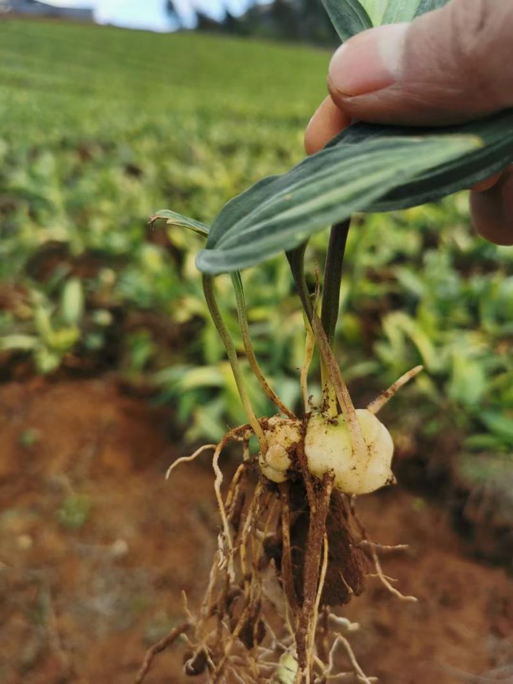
Of the green leaf located at (319, 194) and the plant stem located at (327, 353), which has the smaller depth? Answer: The green leaf is closer to the camera.
Width across the bulb located at (342, 456), please. Answer: About 21 mm, judging by the image.
how big is the plant stem located at (327, 353) lengthwise Answer: Somewhere around 55 mm.
